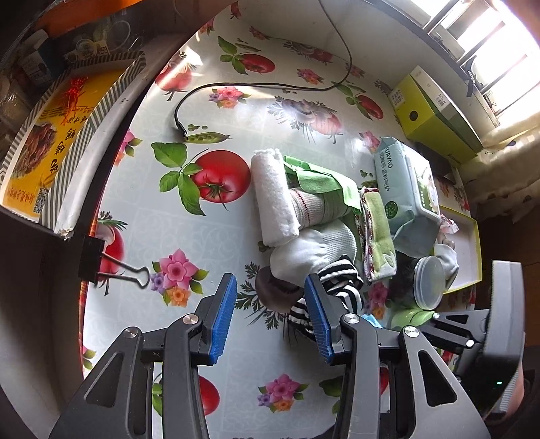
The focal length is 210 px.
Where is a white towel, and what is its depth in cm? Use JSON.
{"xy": [280, 226], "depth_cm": 18.7}
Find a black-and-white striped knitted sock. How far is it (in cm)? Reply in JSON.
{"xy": [340, 279], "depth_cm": 18.4}
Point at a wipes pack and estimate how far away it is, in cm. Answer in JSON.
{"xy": [405, 183], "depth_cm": 22.6}
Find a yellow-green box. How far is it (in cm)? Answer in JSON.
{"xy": [432, 121], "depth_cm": 28.3}
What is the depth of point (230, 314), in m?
0.10
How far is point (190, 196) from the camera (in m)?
0.21
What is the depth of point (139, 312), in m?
0.17
